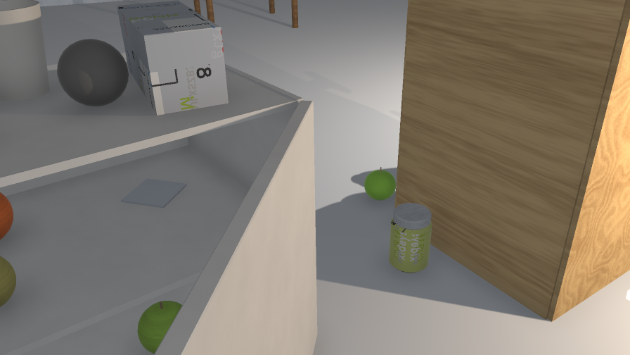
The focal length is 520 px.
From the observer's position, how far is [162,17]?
0.553 m

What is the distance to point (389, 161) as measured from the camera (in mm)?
1163

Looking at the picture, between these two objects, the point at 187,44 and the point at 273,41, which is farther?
the point at 273,41

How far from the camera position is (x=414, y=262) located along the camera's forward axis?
2.622ft

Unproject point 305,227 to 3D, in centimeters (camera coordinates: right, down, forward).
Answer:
(-1.0, 5.3, 55.2)

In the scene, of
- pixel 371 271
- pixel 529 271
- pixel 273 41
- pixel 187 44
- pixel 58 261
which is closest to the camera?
pixel 187 44

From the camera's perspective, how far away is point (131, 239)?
0.610 meters

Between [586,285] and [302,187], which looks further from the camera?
[586,285]

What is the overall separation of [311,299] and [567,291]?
0.354 metres

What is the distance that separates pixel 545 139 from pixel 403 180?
0.288 metres

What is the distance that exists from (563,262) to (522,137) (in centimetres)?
16.9

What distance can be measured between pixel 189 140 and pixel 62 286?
349 mm

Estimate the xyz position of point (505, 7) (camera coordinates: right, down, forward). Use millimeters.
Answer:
(232, -207, 641)

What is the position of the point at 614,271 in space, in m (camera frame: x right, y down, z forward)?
(0.445, 0.139, 0.780)

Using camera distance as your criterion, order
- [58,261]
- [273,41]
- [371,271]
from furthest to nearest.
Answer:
[273,41] > [371,271] > [58,261]

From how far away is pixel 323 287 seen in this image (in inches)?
31.01

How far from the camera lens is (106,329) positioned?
2.319ft

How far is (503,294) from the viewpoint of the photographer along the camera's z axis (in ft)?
2.518

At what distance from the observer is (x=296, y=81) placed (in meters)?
1.689

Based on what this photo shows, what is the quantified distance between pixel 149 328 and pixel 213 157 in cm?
26.0

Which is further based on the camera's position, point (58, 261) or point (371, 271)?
point (371, 271)

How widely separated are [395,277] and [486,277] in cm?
13.7

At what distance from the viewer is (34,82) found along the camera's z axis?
1.842ft
